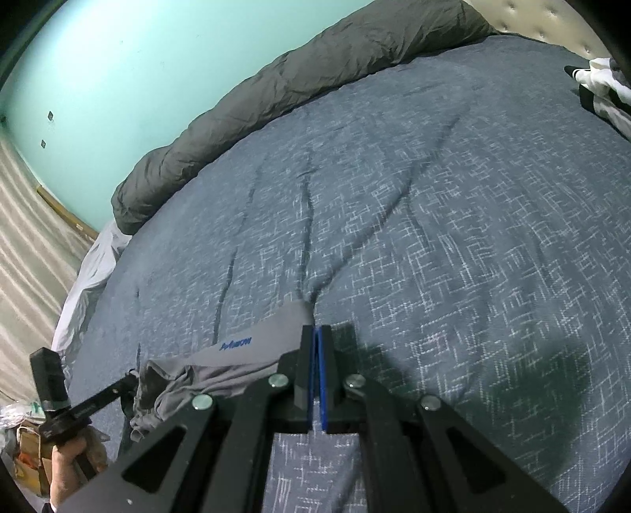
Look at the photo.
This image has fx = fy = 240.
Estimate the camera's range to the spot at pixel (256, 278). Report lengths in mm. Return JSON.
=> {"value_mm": 252}
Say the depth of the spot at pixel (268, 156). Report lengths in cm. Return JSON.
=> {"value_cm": 49.5}
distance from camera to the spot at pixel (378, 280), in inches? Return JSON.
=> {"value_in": 6.9}
